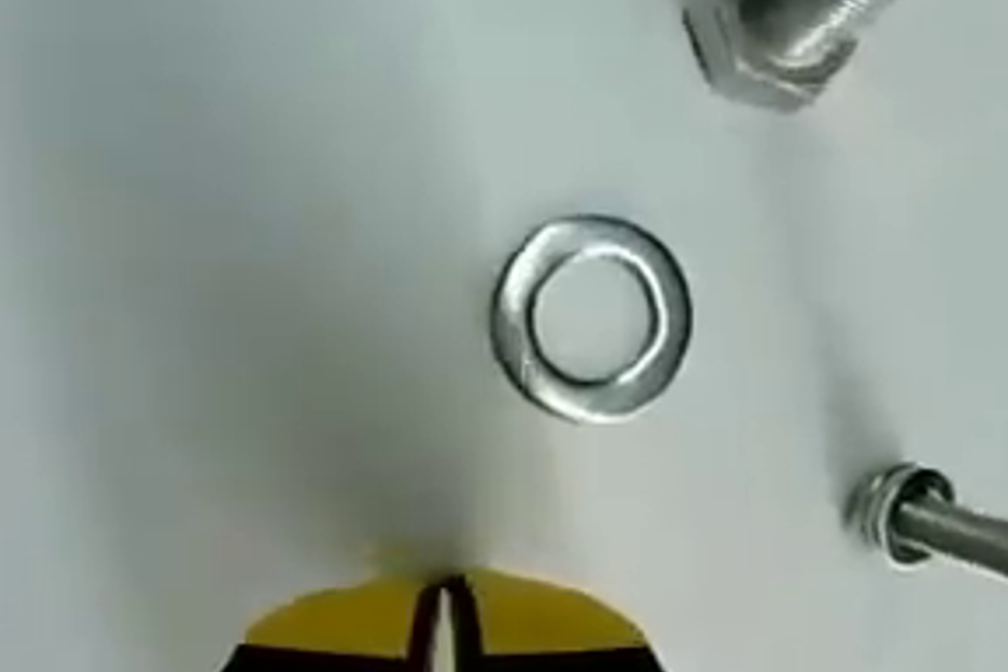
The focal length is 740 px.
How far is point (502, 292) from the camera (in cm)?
13.1
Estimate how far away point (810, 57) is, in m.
0.12
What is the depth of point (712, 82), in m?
0.13
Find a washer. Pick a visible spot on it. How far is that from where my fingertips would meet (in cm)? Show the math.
Where the fingertips would meet: at (479, 554), depth ≈ 12.8 cm
Washer: at (561, 243), depth ≈ 13.2 cm
Forward = object depth - fingertip depth = 13.2 - 12.8 = 0.4 cm
Right of the fingertips ≈ 1.5 cm
Down from the fingertips ≈ -5.7 cm
Total distance = √(forward² + right² + down²) = √(0.4² + 1.5² + (-5.7)²) = 5.9 cm
